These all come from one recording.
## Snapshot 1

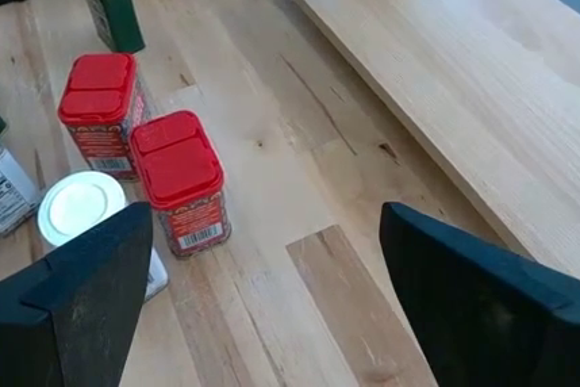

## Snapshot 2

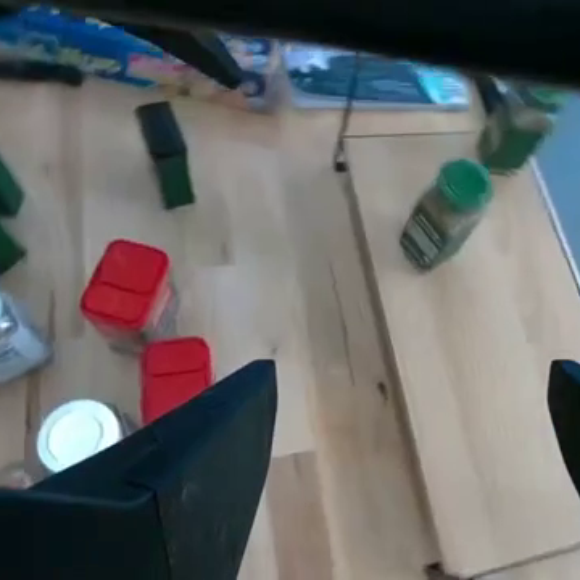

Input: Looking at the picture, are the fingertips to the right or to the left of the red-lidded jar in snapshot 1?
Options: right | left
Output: right
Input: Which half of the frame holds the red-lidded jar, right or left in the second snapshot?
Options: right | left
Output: left
